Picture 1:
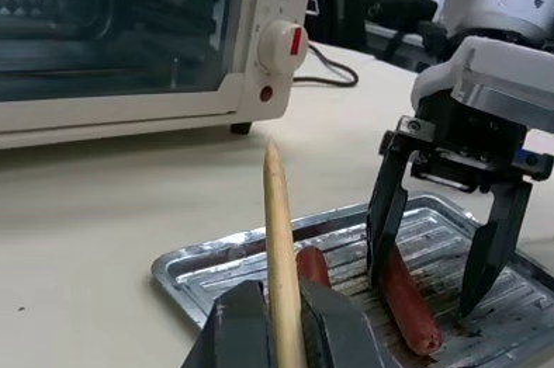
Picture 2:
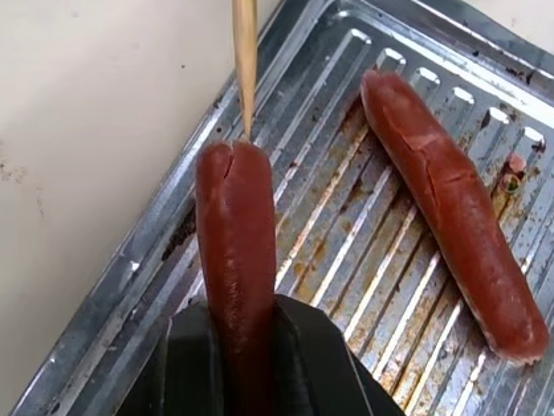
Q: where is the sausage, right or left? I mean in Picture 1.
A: right
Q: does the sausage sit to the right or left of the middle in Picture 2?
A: right
